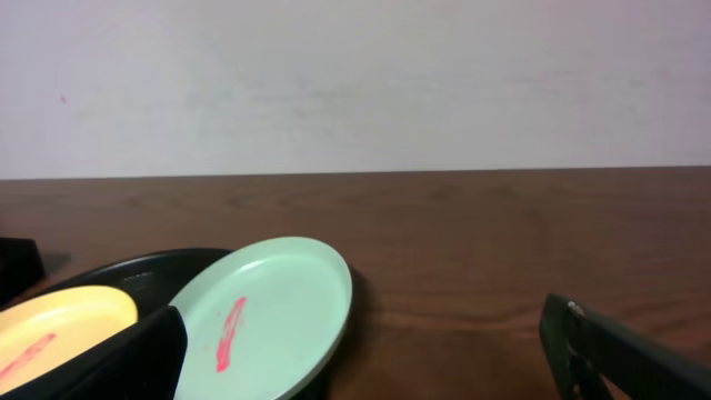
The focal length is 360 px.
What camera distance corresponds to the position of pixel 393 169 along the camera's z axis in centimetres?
62.5

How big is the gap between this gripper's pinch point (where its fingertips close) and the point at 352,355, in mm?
230

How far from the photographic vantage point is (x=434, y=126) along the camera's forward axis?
58.0cm

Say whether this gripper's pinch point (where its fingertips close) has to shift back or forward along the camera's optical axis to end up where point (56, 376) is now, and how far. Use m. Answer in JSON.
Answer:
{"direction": "back", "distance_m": 0.033}

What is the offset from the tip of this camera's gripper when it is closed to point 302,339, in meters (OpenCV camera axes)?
(-0.041, 0.082, 0.203)

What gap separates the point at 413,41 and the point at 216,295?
43.2cm

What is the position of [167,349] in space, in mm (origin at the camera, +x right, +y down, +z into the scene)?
(-45, 37, 87)

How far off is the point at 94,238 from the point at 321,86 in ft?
1.333

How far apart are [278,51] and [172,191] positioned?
12.17 inches

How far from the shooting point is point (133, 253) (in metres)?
0.471

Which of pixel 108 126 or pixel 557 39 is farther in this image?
pixel 108 126

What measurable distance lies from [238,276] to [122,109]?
484 mm

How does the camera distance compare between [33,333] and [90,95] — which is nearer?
[33,333]

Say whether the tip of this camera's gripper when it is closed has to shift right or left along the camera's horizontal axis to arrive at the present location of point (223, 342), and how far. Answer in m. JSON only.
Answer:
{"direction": "left", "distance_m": 0.111}

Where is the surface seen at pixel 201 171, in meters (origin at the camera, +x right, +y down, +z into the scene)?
(-0.290, -0.052, 0.693)

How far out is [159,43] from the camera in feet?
1.934

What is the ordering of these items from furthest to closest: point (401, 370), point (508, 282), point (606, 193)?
point (606, 193) > point (508, 282) > point (401, 370)

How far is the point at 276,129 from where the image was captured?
0.626 m

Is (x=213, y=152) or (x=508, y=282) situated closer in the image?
(x=508, y=282)

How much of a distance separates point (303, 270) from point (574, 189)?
408 millimetres

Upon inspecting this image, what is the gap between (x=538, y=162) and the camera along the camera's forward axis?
22.92 inches

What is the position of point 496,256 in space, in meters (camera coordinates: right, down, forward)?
(0.160, 0.064, 0.400)

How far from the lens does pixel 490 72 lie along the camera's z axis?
532mm

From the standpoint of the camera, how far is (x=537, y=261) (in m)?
0.384

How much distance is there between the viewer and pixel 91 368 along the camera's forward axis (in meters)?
0.064

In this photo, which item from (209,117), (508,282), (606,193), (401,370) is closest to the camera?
(401,370)

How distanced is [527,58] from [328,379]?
1.625ft
